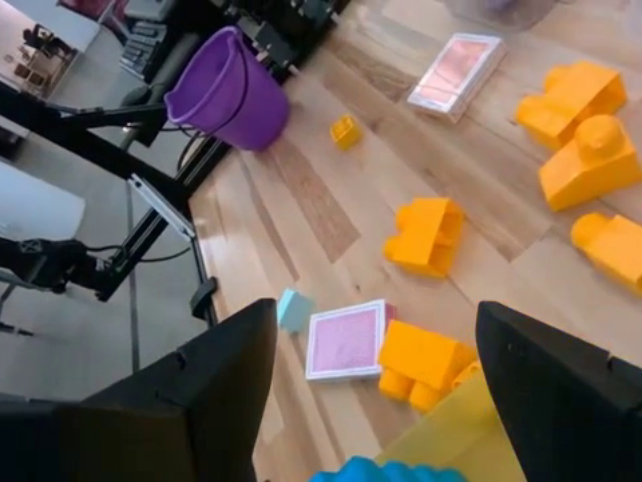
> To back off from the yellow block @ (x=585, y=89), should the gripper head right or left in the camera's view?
left
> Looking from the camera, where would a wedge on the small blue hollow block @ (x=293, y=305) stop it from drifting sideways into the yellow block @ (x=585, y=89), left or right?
right
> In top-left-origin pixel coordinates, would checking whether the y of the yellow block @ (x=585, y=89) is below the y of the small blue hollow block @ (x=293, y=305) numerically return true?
yes
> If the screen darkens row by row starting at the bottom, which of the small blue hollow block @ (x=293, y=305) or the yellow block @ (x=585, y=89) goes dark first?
the small blue hollow block
